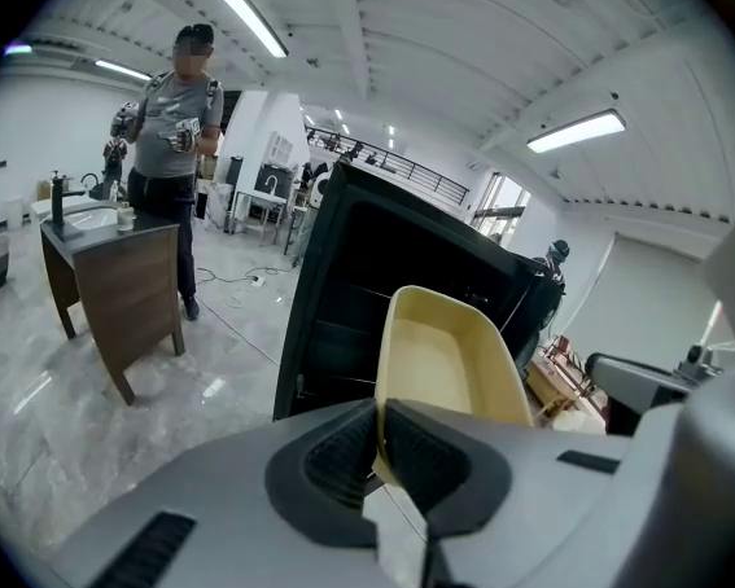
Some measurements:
Q1. I want to know how far the spot at (230,428) is from the camera.
A1. 68 centimeters, roughly.

Q2. Determine whether the container at (446,358) or the spot at (200,210) is closer to the camera.
A2. The container at (446,358), it seems.

Q3. Is the spot at (221,271) nearer than 80 centimeters to the camera or not?
A3. no

Q4. Between the container at (446,358) and the spot at (200,210), what's the distance?
A4. Estimated: 376 centimeters.

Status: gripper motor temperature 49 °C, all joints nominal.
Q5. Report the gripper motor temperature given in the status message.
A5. 49 °C

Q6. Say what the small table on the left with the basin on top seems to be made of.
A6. Dark brown wood

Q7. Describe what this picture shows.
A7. A gripper holds a pale yellow bin in front of a large black box-like object in a bright workshop, while a person in a grey T-shirt stands near a small sink table.

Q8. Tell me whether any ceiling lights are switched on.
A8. Yes, several ceiling lights are on.

